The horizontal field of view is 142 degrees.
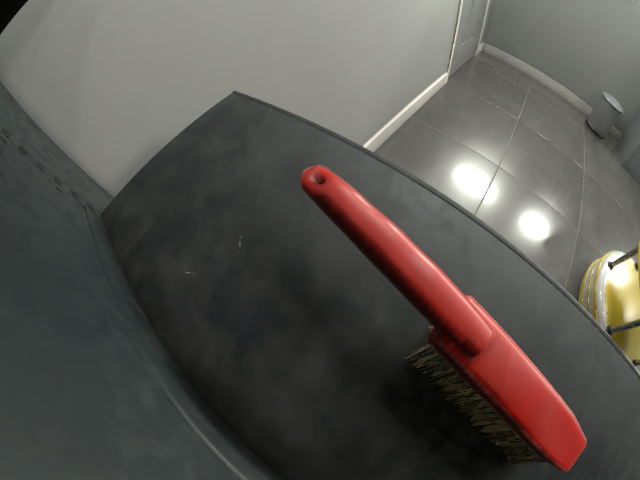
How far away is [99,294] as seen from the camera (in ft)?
0.508

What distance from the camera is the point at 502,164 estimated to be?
3.652 ft

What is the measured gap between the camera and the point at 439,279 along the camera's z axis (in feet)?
0.389

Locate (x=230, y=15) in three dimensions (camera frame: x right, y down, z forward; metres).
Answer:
(-0.174, -0.437, 0.344)

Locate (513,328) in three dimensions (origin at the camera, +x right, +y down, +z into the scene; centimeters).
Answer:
(15.8, 7.2, 16.0)

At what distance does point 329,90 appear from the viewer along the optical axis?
71.5 cm

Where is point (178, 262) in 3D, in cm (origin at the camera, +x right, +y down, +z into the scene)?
(-13.6, 2.2, 22.1)

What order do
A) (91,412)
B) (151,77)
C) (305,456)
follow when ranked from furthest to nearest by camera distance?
(151,77) > (305,456) > (91,412)

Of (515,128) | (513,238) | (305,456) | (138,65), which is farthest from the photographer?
(515,128)

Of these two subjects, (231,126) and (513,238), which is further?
(513,238)

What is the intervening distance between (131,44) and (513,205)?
1475mm

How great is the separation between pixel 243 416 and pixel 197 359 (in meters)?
0.060

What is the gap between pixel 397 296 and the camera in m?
0.186

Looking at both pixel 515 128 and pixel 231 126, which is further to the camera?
pixel 515 128

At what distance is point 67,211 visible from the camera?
183 mm

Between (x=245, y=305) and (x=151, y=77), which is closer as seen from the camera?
(x=245, y=305)

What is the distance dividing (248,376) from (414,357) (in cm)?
12.5

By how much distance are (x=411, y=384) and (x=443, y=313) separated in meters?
0.081

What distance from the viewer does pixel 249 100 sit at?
0.317m

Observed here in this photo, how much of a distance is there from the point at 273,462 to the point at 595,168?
7.617 feet

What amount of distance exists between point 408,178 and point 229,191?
177 mm

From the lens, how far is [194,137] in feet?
0.981

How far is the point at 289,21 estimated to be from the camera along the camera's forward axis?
1.458ft
